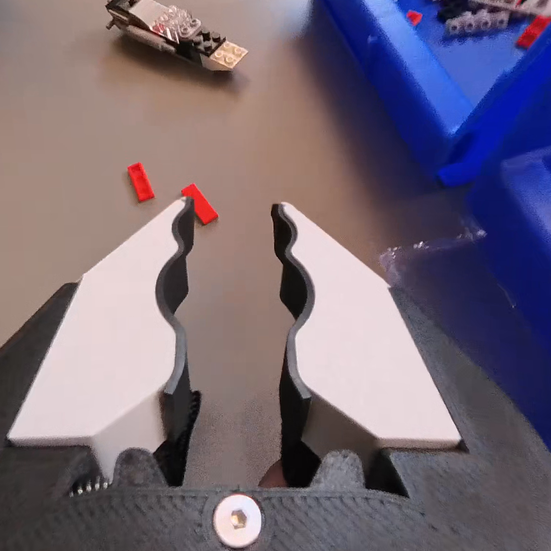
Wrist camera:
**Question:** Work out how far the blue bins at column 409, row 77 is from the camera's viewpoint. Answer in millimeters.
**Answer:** 155 millimeters

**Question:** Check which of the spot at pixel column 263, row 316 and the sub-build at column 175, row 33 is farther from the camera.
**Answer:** The sub-build at column 175, row 33

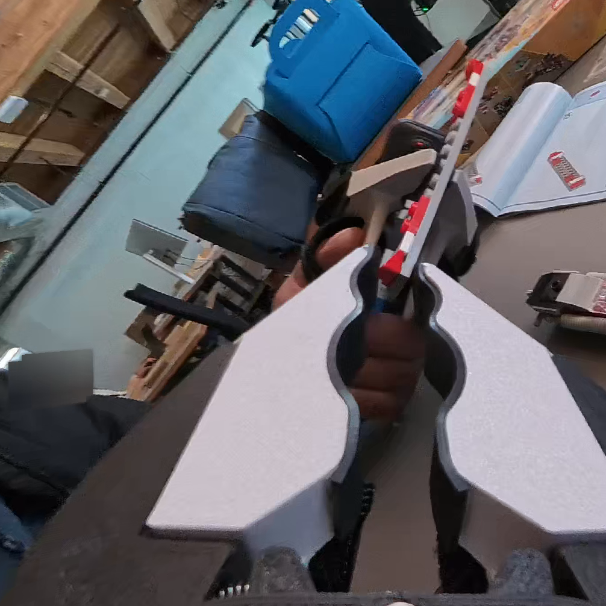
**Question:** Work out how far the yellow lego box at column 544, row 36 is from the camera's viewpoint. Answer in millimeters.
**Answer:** 404 millimeters

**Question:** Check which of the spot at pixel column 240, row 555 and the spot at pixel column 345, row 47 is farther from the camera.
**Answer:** The spot at pixel column 345, row 47

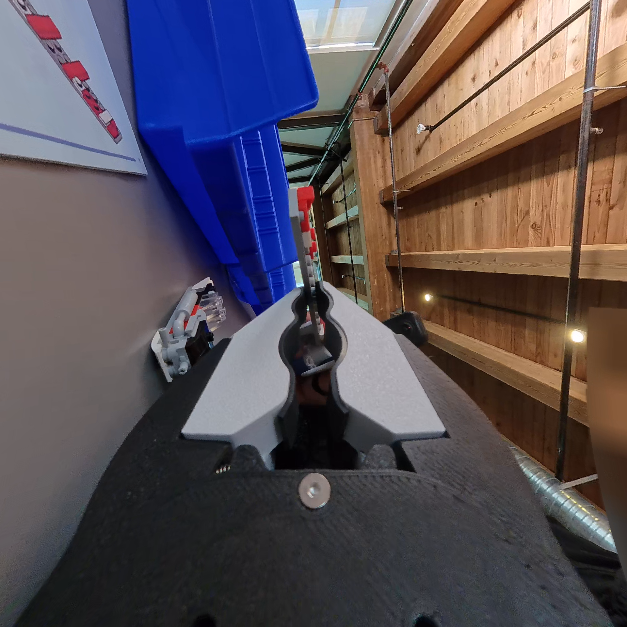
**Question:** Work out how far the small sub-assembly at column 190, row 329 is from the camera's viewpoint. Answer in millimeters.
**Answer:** 118 millimeters

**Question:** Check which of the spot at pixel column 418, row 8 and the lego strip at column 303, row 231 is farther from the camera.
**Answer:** The spot at pixel column 418, row 8

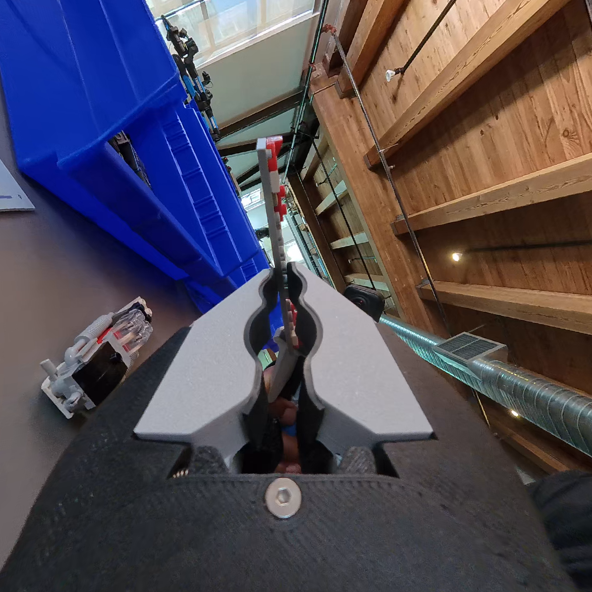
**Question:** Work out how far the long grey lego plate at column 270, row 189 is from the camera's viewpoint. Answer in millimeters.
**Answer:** 109 millimeters

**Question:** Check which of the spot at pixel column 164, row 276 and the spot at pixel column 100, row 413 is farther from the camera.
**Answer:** The spot at pixel column 164, row 276

